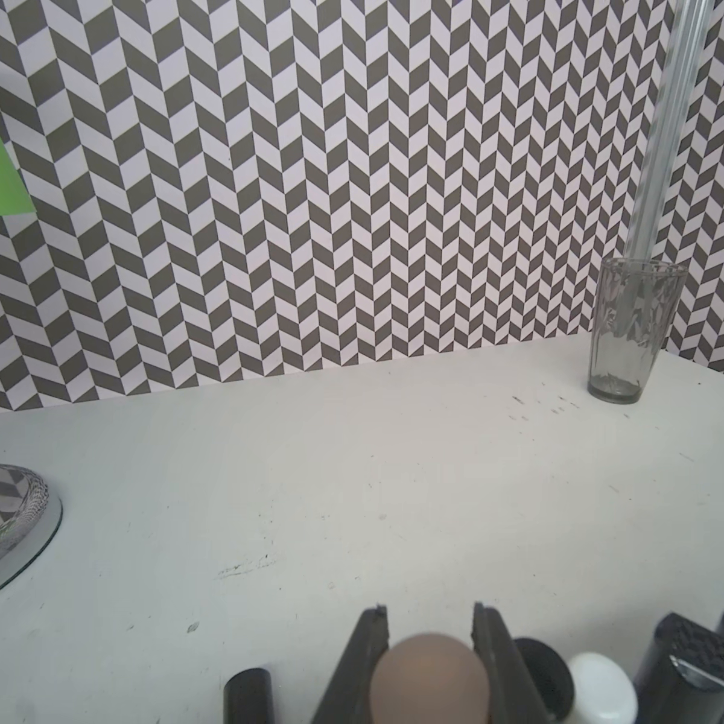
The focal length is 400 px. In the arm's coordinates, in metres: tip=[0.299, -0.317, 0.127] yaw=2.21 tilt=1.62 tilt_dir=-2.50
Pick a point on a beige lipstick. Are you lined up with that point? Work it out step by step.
Beige lipstick: at (427, 676)
Going straight down, the gripper lands: below the image
Error right in the image ~ 0.001 m
Error up in the image ~ -0.019 m (measured in the arm's xy plane; from this camera angle, the point appears above the landing spot)
Image right, in the arm's axes = (cos(yaw), sin(yaw)) = (cos(2.21), sin(2.21)) = (-0.597, 0.803)
Image up, in the arm's axes = (-sin(yaw), cos(yaw)) = (-0.803, -0.597)
Move = error right * image right + error up * image up = 0.001 * (-0.597, 0.803) + (-0.019) * (-0.803, -0.597) = (0.015, 0.012) m
New position = tip + move = (0.299, -0.317) + (0.015, 0.012) = (0.314, -0.305) m
Length of the move = sqrt(0.015**2 + 0.012**2) = 0.019 m
Lined up (within 0.02 m)? 0.019 < 0.02, so yes
